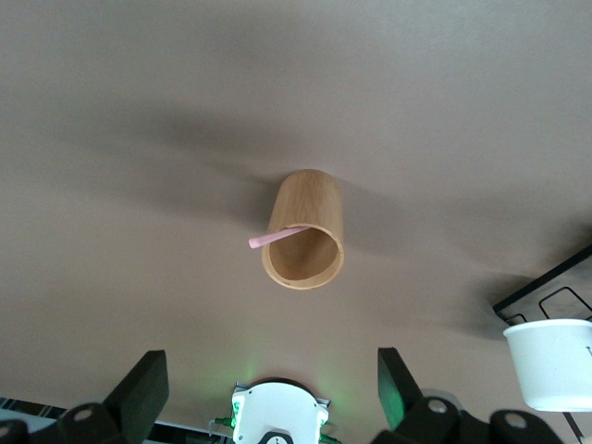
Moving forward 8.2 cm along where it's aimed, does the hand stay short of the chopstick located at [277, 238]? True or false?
true
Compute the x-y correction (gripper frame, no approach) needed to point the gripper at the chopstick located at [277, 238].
0.6 cm left / 2.6 cm up
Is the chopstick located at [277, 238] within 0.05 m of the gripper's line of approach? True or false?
true
